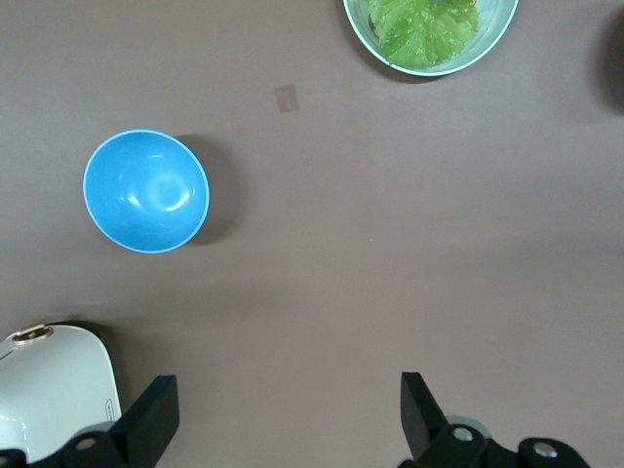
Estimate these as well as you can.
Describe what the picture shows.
Seen from above, a plain greyish-brown surface holds an empty blue bowl, a pale green dish with a leafy green item in it, and a glossy white object at the lower left, with two black gripper fingers at the bottom edge.

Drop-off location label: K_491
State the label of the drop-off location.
The drop-off location is labelled K_491.

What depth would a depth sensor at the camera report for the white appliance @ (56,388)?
~0.388 m.

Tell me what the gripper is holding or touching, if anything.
Nothing

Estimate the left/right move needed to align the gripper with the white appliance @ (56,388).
Left 0.258 m.

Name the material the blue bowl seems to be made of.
Glossy plastic or ceramic

